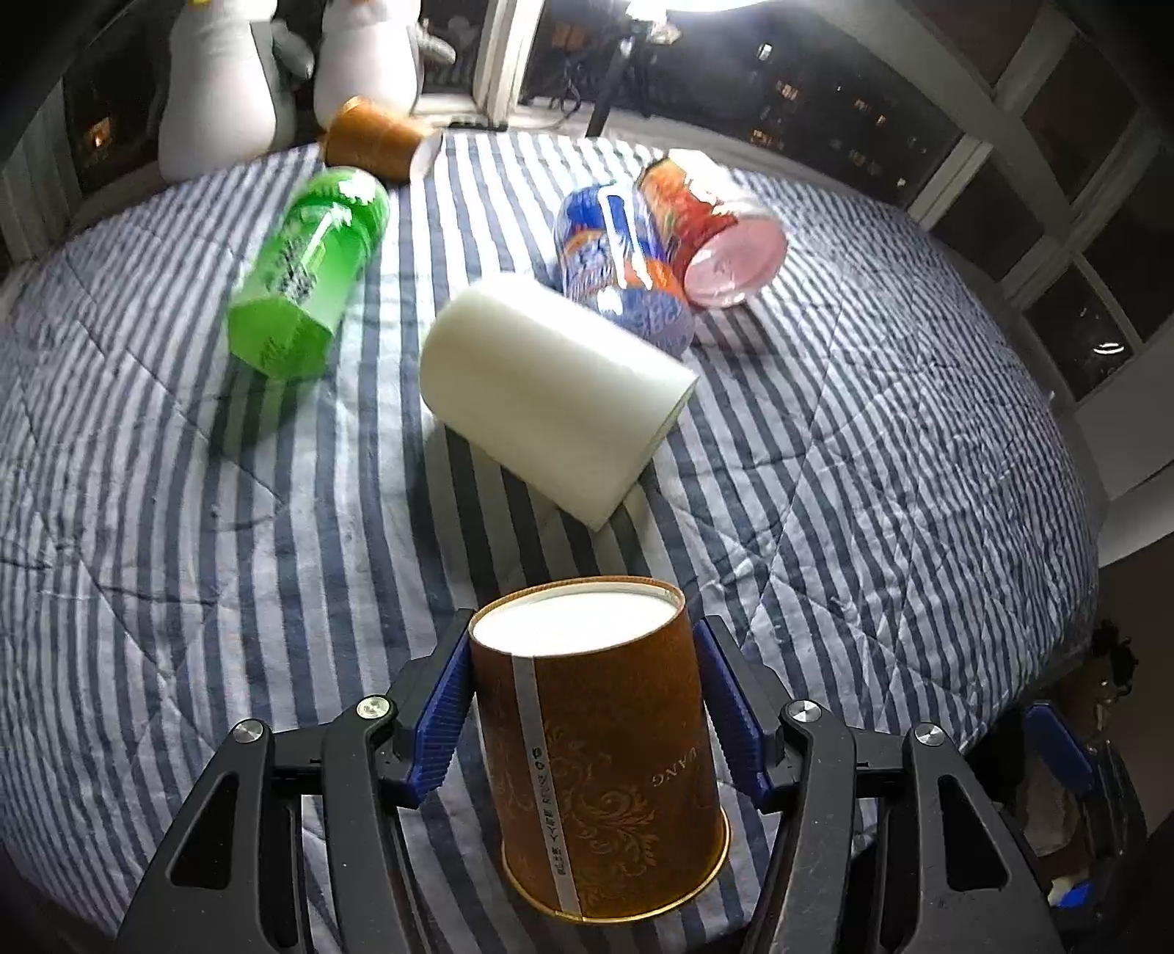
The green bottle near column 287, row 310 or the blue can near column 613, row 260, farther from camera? the blue can
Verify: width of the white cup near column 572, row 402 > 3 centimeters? yep
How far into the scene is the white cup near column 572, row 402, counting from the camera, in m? about 0.146 meters
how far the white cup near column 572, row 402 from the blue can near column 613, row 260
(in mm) about 97 millimeters
